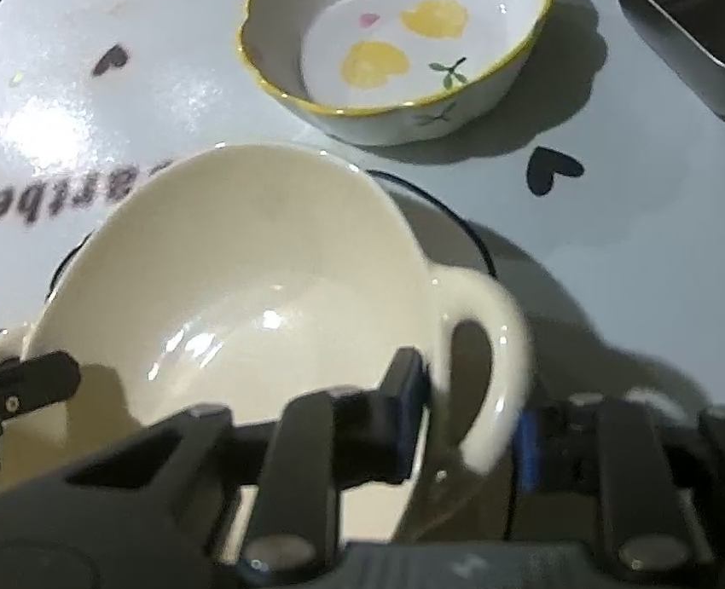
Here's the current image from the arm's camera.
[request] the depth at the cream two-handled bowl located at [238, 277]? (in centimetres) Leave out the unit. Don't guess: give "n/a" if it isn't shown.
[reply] 21.8
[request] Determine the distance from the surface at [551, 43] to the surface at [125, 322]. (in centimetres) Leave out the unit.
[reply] 23.4
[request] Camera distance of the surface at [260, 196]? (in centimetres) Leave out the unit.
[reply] 20.3
